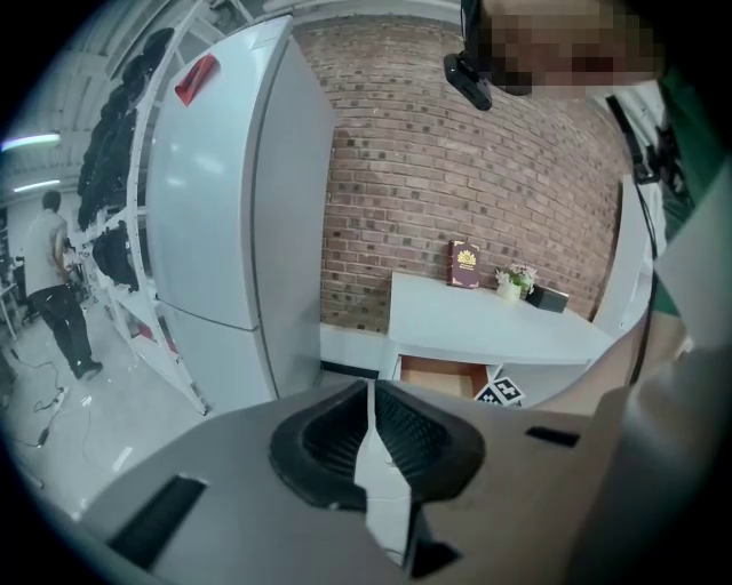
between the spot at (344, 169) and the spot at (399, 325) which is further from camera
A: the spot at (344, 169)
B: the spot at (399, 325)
A
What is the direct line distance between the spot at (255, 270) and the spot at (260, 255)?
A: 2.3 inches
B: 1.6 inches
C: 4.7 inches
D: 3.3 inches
B
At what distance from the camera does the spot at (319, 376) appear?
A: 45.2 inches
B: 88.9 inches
A
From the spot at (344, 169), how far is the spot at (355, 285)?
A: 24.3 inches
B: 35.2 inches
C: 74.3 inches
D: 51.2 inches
A
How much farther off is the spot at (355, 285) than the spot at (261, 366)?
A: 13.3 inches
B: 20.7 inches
B
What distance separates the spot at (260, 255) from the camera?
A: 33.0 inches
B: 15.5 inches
B
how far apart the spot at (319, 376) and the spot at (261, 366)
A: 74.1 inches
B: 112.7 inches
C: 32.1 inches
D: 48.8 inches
C
